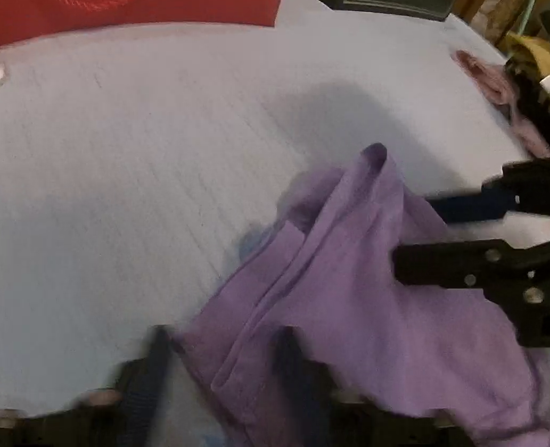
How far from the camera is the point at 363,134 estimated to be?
0.205 metres

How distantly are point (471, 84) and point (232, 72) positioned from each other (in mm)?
298

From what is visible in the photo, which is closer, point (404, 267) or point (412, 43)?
point (404, 267)

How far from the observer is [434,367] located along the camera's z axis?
135mm

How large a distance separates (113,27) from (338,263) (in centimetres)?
23.5

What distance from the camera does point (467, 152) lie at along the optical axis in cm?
23.9

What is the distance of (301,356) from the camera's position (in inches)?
3.78

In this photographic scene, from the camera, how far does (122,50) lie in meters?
0.189

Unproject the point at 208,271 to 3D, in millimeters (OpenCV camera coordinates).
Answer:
(-28, 21, 138)

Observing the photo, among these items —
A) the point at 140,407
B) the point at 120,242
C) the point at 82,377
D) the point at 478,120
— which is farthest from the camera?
the point at 478,120

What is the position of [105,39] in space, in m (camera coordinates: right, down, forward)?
(-0.118, -0.142, 0.192)

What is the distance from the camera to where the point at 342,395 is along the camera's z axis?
0.076 metres

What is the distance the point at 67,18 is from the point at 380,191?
247 millimetres

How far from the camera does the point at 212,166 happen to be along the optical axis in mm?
162

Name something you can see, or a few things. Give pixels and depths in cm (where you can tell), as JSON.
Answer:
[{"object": "crumpled lilac cotton garment", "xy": [359, 316], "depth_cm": 13.3}, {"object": "twisted cord handle", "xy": [97, 6]}]

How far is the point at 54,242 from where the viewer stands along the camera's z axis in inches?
4.82

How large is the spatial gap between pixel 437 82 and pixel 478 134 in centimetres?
6.7

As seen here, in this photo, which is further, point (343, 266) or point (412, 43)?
point (412, 43)
